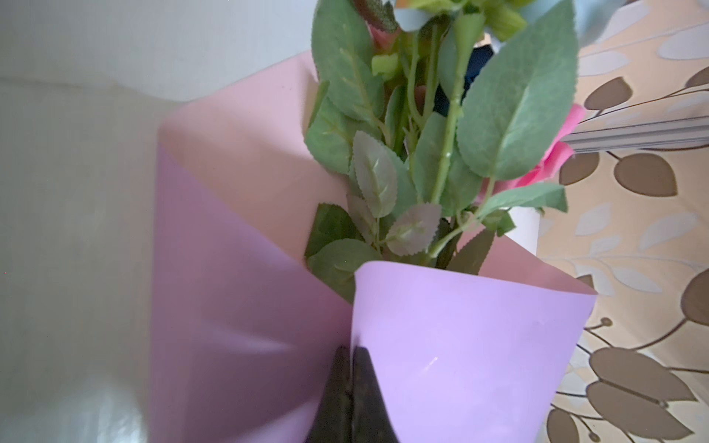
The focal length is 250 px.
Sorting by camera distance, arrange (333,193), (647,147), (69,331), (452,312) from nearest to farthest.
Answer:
(69,331) → (452,312) → (333,193) → (647,147)

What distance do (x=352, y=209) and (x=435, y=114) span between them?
59 millimetres

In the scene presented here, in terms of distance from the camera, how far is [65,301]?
0.069 meters

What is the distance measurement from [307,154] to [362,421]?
99mm

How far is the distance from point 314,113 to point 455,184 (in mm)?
70

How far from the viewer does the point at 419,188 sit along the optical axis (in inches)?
4.53

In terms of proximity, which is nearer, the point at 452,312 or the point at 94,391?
the point at 94,391

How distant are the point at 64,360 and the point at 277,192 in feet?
0.261

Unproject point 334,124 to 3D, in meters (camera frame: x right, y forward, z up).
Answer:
(-0.010, 0.124, 0.046)

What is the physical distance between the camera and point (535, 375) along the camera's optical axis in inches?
6.27

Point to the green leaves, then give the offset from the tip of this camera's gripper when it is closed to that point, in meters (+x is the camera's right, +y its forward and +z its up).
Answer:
(499, 114), offset (0.056, -0.001, 0.089)

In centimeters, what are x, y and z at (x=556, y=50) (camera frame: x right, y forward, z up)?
(6.5, 7.9, 5.1)

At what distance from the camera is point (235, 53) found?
93mm

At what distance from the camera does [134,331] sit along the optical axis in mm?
80

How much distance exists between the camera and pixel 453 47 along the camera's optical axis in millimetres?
100

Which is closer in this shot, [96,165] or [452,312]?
[96,165]

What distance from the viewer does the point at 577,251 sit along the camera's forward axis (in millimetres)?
556

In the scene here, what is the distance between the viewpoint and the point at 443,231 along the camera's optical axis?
0.110 meters
